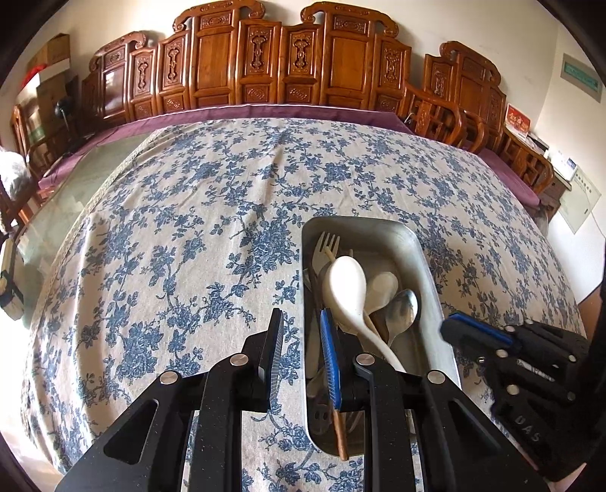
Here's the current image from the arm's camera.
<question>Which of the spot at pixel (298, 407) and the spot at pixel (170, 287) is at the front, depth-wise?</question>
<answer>the spot at pixel (298, 407)</answer>
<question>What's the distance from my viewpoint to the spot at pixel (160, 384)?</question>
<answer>roughly 0.061 m</answer>
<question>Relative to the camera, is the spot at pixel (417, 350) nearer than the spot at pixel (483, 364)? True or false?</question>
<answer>false</answer>
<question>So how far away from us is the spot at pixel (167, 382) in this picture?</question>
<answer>roughly 0.063 m</answer>
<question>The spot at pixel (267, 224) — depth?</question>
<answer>roughly 0.293 m</answer>
